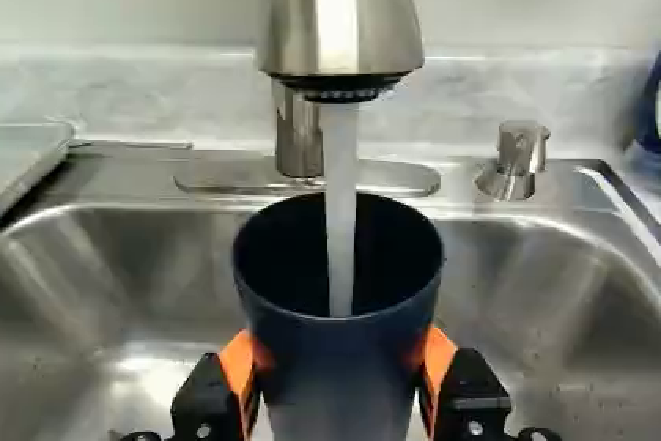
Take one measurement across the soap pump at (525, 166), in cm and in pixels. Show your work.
Real size ≈ 4.1 cm
Opposite edges: (498, 154), (541, 173)
Apparent size = sqrt((541 - 498)^2 + (173 - 154)^2) = 47 px
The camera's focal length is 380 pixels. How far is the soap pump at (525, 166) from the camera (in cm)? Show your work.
Depth = focal length * real size / apparent size = 380 * 4.1 / 47 = 33.1 cm
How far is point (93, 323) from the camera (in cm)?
41.5
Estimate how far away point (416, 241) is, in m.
0.139
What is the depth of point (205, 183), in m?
0.367
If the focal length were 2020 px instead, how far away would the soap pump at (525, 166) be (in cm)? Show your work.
Depth = focal length * real size / apparent size = 2020 * 4.1 / 47 = 176.2 cm
